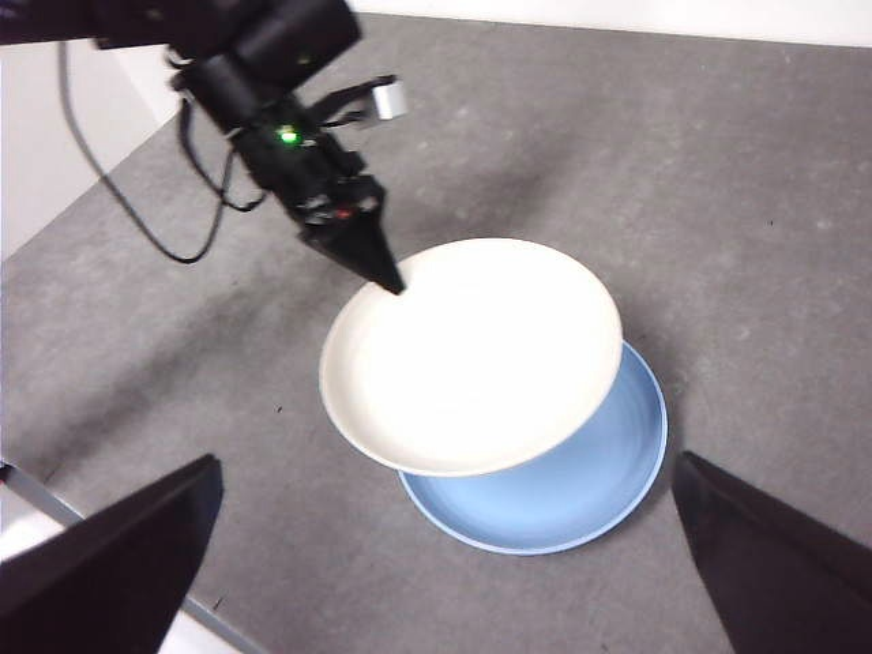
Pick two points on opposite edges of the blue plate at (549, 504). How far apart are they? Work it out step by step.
Actual size ≈ 17.4 cm
Opposite edges: (448, 533), (666, 408)
Size in the image = √((666 - 448)² + (533 - 408)²) = 251 px
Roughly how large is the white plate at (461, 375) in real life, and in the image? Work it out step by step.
Actual size ≈ 18.9 cm
Opposite edges: (337, 424), (605, 290)
Size in the image = √((605 - 337)² + (424 - 290)²) = 300 px
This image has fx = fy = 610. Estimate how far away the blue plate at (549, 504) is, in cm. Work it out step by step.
Depth = focal length · actual size / size in the image = 610 · 17.4 / 251 = 42.3 cm
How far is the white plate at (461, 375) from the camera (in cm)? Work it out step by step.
Depth = focal length · actual size / size in the image = 610 · 18.9 / 300 = 38.4 cm
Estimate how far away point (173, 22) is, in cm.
32.5
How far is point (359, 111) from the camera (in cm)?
39.3
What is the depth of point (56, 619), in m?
0.08
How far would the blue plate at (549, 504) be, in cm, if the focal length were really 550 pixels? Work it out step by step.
Depth = focal length · actual size / size in the image = 550 · 17.4 / 251 = 38.1 cm
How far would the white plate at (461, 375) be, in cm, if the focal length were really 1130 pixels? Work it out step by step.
Depth = focal length · actual size / size in the image = 1130 · 18.9 / 300 = 71.2 cm
